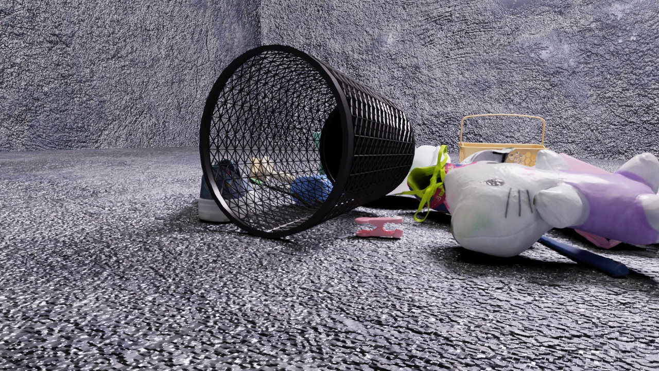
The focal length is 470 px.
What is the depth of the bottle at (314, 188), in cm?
80.9
